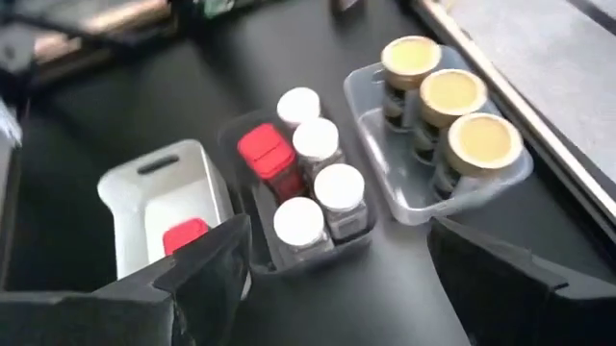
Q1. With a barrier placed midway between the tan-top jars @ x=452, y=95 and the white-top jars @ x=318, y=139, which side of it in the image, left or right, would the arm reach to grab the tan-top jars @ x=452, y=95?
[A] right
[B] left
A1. [A]

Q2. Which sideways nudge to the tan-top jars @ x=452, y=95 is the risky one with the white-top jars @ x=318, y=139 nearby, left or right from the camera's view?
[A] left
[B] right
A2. [A]

